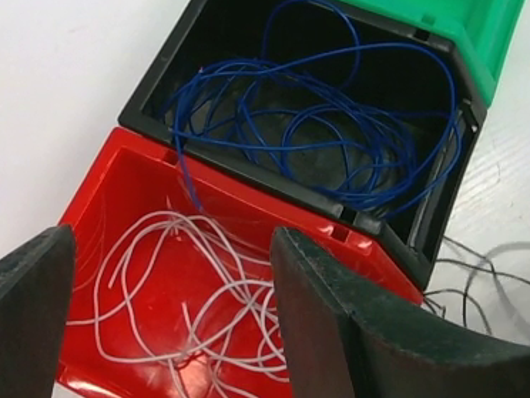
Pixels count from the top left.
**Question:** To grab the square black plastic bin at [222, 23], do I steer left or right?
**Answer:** Right.

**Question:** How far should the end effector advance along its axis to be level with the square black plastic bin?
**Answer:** 0.201 metres.

